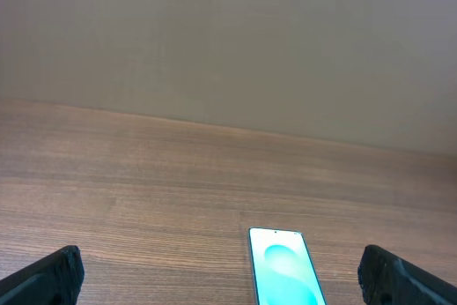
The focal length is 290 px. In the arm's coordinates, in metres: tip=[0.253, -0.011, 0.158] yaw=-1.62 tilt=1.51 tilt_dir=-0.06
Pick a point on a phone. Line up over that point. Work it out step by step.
Phone: at (290, 296)
Going straight down, the gripper lands: below the image
Error right in the image ≈ 0.095 m
Error up in the image ≈ 0.109 m
Image right, in the arm's axes = (cos(yaw), sin(yaw)) = (cos(-1.62), sin(-1.62)) = (-0.049, -0.999)
Image up, in the arm's axes = (-sin(yaw), cos(yaw)) = (0.999, -0.049)
Move = error right · image right + error up · image up = 0.095 · (-0.049, -0.999) + 0.109 · (0.999, -0.049) = (0.104, -0.100) m
New position = tip + move = (0.253, -0.011) + (0.104, -0.100) = (0.357, -0.111) m
Distance to move = √(0.104² + (-0.100)²) = 0.144 m
Lined up already (within 0.02 m)? 0.144 ≥ 0.02, so no
